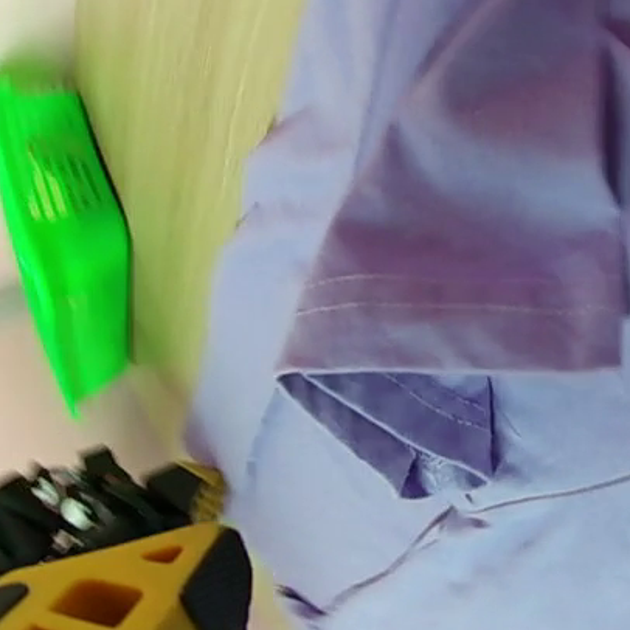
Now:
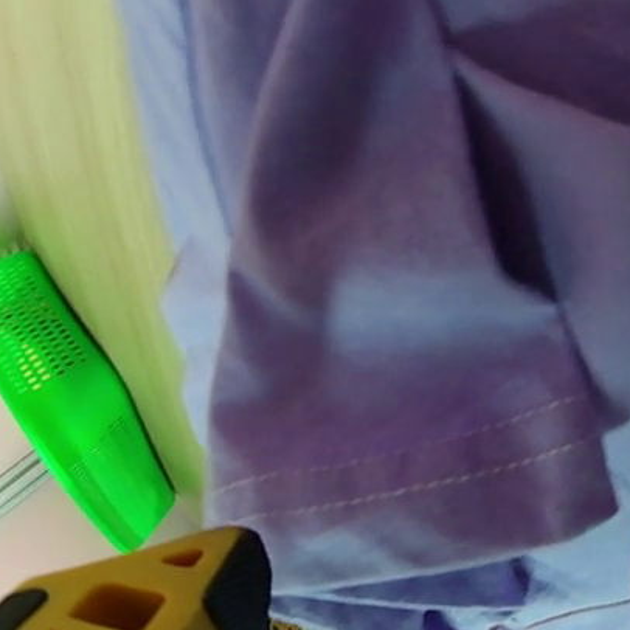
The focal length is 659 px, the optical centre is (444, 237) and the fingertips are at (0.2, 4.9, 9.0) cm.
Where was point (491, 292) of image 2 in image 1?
[589, 186]
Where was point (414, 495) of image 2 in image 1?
[488, 311]
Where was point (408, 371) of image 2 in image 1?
[503, 230]
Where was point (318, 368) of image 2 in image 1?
[435, 211]
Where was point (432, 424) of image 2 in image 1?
[510, 268]
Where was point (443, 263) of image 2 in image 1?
[567, 156]
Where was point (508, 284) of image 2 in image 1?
[602, 184]
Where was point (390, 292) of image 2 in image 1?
[522, 166]
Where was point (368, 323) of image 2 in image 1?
[492, 190]
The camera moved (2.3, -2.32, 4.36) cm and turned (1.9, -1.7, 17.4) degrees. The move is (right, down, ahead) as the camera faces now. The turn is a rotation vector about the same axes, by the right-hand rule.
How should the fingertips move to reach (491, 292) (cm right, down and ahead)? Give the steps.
Same point in image 1: (589, 186)
Lens distortion: small
Without the rotation = (589, 186) rotated by (-1.9, 1.7, -17.4) degrees = (590, 163)
Shift in y = 163 - 292 = -129 px
Pixels from centre = 163 - 237 = -74 px
Depth = (focal length * move down - pixels from centre * move ahead) / shift = (659 * (-2.32) - (-74) * 4.36) / (-129) = (-1528.88 - (-322.64)) / (-129) = -1206.24 / (-129) = 9.4 cm
Right of the camera = (x - centre x) * depth / focal length = (491 - 444) * 9.4 / 659 = 0.7 cm
Down from the camera = (y - centre y) * depth / focal length = (292 - 237) * 9.4 / 659 = 0.8 cm
Offset = (right, down, depth) - fingertips = (0.7, 0.8, 9.4) - (0.2, 4.9, 9.0) = (0.5, -4.1, 0.4) cm
Between the fingers? no
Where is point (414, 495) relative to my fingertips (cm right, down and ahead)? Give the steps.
Same point in image 1: (488, 311)
Lens distortion: too large to triangulate
Depth by eye ~ 9.8 cm
Right of the camera ~ -0.5 cm
Down from the camera ~ 4.0 cm
Offset = (right, down, depth) - fingertips = (-0.5, 4.0, 9.8) - (0.2, 4.9, 9.0) = (-0.7, -0.9, 0.8) cm
Between the fingers? maybe
